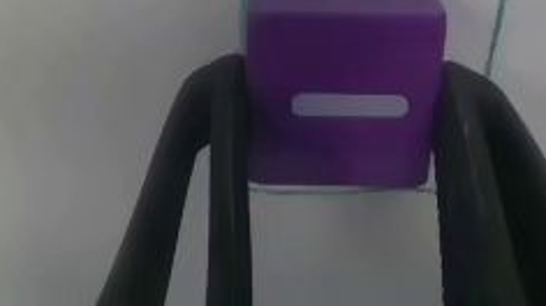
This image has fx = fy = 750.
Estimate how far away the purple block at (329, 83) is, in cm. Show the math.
Physical size ≈ 2.8 cm
Endpoints: (248, 81), (438, 86)
Size in the image = sqrt((438 - 248)^2 + (86 - 81)^2) = 190 px
Distance = focal length * physical size / size in the image = 750 * 2.8 / 190 = 11.1 cm
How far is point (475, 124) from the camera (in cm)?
10.2
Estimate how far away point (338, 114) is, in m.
0.115
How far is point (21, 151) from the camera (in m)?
0.140
